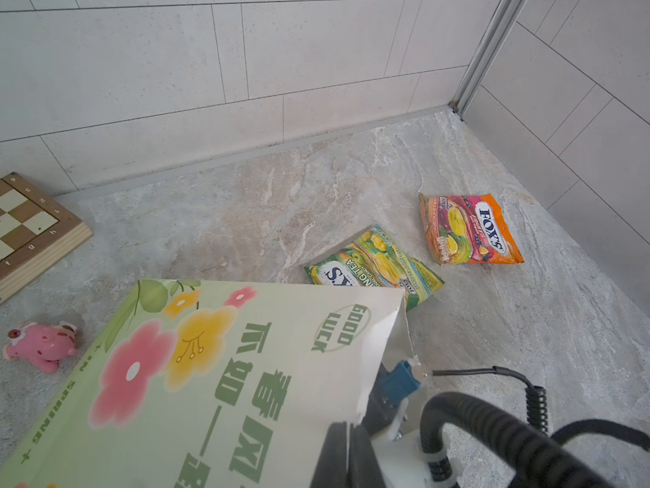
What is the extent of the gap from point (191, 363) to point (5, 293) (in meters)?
0.336

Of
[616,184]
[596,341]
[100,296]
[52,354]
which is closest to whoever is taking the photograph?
[52,354]

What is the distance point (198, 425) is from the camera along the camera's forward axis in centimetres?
14.3

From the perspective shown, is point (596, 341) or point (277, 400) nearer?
point (277, 400)

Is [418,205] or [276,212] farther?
[418,205]

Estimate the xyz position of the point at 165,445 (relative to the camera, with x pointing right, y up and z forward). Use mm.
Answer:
(-76, -91, 146)

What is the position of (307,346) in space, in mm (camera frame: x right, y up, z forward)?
(-8, -46, 143)

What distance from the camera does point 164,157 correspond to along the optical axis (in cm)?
51.3

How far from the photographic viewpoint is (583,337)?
440 millimetres

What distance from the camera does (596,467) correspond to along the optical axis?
345 mm

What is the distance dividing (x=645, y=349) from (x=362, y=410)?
612 mm

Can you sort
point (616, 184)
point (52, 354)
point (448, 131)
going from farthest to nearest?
point (448, 131) → point (616, 184) → point (52, 354)

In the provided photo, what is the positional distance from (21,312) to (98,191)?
0.582ft

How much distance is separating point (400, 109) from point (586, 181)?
0.399 meters

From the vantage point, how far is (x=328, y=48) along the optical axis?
1.675 feet

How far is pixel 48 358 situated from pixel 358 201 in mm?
431

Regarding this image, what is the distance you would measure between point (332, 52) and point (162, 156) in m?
0.318

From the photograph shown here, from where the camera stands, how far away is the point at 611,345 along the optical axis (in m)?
0.441

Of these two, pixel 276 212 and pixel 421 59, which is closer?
pixel 276 212

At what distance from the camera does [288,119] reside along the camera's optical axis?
1.876ft

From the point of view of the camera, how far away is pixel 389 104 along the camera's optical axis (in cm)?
66.8

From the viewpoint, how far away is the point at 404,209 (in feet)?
1.737

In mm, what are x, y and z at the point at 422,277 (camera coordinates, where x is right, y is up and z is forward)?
(145, -48, 440)
